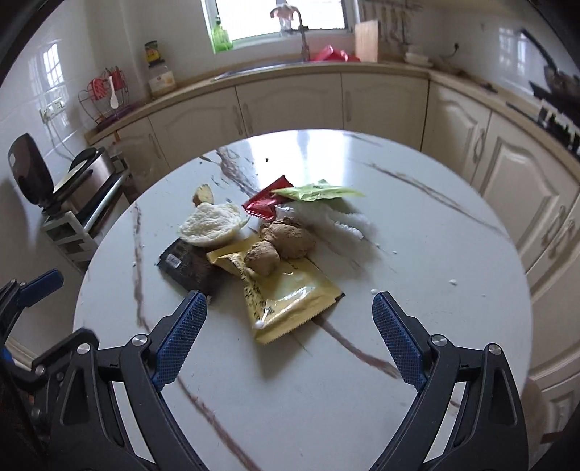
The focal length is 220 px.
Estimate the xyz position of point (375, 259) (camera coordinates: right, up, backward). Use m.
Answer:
(0.074, -0.021, -0.176)

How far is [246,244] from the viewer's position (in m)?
0.198

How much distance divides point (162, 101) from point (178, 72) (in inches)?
20.51

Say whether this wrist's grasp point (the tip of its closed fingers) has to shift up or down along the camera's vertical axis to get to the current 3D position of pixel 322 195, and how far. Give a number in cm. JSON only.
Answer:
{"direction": "up", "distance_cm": 7.2}

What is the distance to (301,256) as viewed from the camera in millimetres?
185

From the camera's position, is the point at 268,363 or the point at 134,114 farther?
the point at 134,114

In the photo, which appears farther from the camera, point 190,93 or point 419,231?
point 190,93

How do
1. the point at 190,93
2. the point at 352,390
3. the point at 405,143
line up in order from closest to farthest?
the point at 352,390 < the point at 190,93 < the point at 405,143

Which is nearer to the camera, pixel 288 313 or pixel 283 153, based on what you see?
pixel 288 313

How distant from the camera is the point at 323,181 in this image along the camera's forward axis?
10.06 inches

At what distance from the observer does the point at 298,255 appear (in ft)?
0.598

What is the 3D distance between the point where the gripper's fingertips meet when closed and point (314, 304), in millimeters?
32

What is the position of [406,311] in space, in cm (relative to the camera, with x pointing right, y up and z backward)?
(8.8, -5.7, -14.1)

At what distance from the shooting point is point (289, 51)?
3.113ft

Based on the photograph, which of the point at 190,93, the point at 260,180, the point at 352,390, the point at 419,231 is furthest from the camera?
the point at 190,93

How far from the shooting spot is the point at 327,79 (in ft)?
2.227

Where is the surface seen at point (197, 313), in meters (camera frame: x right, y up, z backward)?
(-0.045, -0.039, -0.101)

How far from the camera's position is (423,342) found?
2.68 inches

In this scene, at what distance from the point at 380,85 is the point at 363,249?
83.1 centimetres

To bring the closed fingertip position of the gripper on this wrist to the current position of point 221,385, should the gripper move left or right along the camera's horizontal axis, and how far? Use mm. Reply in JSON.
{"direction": "left", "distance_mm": 46}

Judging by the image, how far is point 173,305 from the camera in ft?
0.566

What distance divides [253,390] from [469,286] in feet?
0.615

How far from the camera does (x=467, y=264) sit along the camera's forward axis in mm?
154

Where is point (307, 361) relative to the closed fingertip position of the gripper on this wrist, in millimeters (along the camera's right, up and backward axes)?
(13, -48, -2)

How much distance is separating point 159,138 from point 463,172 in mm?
1237

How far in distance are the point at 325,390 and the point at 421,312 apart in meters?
0.088

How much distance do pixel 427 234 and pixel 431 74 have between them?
35.31 inches
